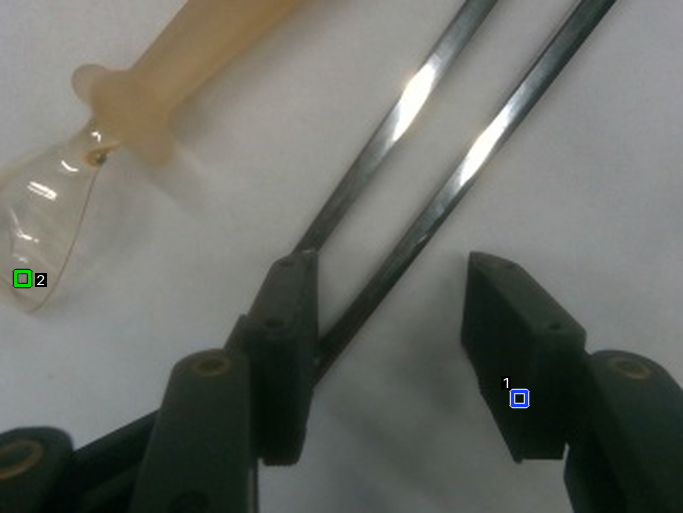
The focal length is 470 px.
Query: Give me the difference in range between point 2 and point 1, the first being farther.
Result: 0.046 metres
